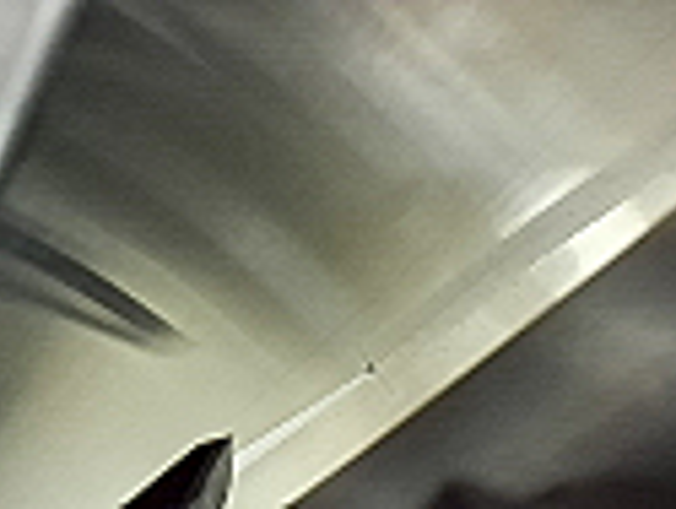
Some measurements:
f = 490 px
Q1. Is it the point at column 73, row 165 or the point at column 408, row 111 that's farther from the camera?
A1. The point at column 408, row 111

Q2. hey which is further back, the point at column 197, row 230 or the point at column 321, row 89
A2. The point at column 197, row 230

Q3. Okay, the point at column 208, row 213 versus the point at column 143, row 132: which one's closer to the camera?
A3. The point at column 143, row 132

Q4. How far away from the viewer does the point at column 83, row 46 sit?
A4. 5.8 inches

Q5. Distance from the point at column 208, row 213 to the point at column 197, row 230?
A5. 0.5 inches

